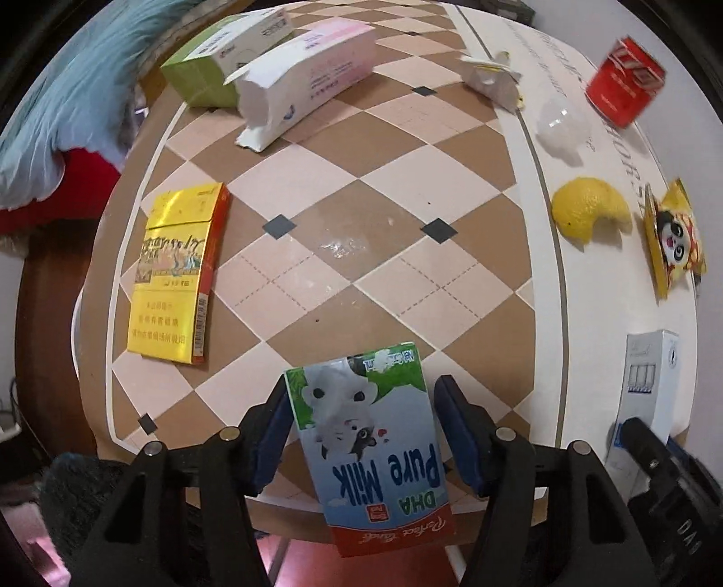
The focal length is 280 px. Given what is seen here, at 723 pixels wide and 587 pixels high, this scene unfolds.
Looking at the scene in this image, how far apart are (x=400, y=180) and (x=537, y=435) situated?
0.482ft

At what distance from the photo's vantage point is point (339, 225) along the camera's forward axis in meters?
0.127

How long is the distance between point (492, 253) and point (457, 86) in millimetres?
136

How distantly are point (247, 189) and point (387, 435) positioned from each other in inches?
5.44

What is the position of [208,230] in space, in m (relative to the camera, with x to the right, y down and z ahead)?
(-0.080, -0.039, 0.122)

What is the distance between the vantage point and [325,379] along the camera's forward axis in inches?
3.65

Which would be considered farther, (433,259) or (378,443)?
(433,259)

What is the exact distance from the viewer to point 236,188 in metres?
0.134

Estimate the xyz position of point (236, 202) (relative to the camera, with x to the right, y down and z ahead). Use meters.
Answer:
(-0.070, -0.056, 0.133)

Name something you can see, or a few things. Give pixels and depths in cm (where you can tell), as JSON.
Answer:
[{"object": "green box", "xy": [222, 59]}, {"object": "yellow flat pack", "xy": [176, 275], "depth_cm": 11.8}, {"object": "pink-white box", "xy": [312, 76], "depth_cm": 12.3}, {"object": "checkered table", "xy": [361, 180], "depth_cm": 13.2}]

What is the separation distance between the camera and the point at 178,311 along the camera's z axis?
0.115 meters

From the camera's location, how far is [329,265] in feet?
0.408

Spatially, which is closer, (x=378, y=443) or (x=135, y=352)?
(x=378, y=443)

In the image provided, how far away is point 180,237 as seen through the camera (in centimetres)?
12.1

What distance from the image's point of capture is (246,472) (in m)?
0.060

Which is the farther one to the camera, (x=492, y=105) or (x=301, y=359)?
(x=492, y=105)

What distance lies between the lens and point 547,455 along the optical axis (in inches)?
2.46

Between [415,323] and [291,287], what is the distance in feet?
0.190
